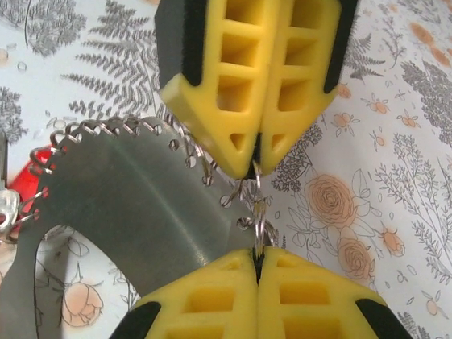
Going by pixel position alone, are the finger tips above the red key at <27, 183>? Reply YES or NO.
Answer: NO.
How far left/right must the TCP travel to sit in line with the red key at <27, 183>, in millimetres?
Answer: The left/right gap between the gripper fingers and the red key at <27, 183> measures 110 mm left.
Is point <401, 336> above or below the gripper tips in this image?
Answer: In the image, point <401, 336> is below the gripper tips.
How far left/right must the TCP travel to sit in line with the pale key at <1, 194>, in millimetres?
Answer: The left/right gap between the gripper fingers and the pale key at <1, 194> measures 121 mm left.
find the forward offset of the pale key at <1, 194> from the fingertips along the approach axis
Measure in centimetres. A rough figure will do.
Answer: Depth-wise, along the approach, the pale key at <1, 194> lies in front of the fingers by 6 cm.
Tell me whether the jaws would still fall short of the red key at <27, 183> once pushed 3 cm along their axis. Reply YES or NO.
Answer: YES
